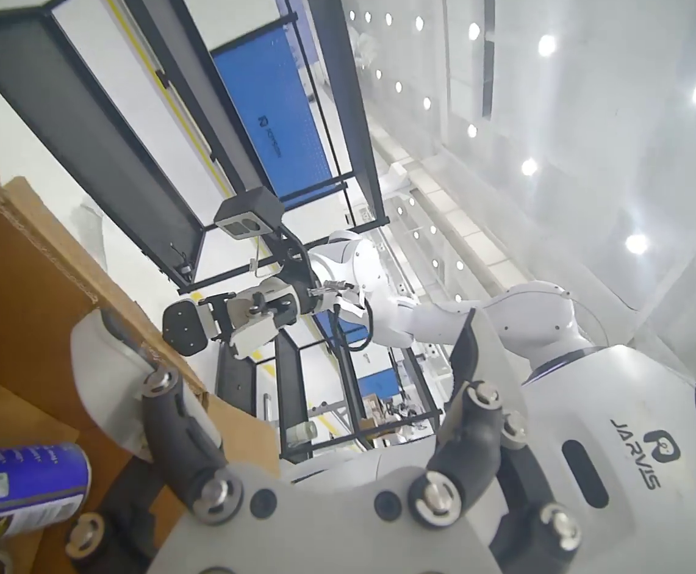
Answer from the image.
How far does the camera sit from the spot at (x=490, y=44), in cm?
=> 406.6 cm
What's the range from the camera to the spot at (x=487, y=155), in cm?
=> 505.9 cm
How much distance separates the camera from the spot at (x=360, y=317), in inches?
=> 14.1 in
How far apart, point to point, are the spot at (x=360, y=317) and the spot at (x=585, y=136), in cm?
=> 493.2 cm
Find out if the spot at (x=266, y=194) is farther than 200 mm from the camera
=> yep
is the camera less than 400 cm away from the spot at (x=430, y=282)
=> nope
